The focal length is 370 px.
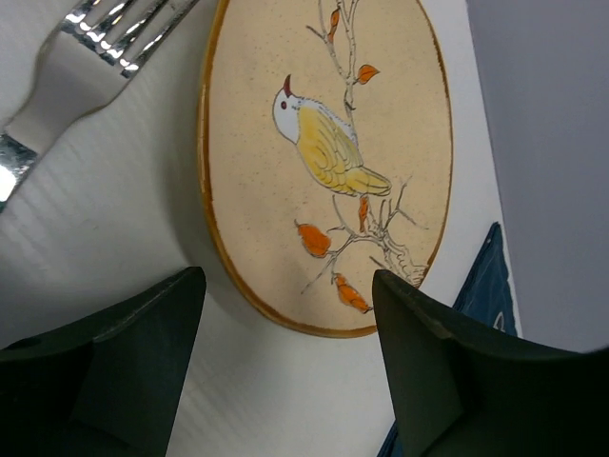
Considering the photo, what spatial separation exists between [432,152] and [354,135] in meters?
0.077

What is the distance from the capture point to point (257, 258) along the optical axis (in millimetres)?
157

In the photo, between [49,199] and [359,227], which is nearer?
[49,199]

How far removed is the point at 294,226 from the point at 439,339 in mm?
108

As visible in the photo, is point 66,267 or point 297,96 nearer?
point 66,267

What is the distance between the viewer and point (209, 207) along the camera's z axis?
5.00 inches

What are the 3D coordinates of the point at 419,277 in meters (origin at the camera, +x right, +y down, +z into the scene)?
(0.077, 0.028, 0.243)

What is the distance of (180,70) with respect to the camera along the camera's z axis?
0.140 m

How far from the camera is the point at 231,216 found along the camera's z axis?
0.473ft

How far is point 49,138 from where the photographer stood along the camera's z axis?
0.111 m

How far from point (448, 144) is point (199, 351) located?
21.5cm

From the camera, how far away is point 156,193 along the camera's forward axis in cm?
13.7

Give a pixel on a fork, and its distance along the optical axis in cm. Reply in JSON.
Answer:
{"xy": [86, 48], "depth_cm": 11.6}

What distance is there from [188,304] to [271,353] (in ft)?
0.208

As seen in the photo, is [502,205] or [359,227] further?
[502,205]

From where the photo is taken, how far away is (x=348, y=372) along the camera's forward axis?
231 millimetres

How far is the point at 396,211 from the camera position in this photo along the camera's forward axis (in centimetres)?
24.3

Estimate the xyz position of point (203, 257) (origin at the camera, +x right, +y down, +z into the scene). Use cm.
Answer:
(-4.0, 0.9, 15.3)
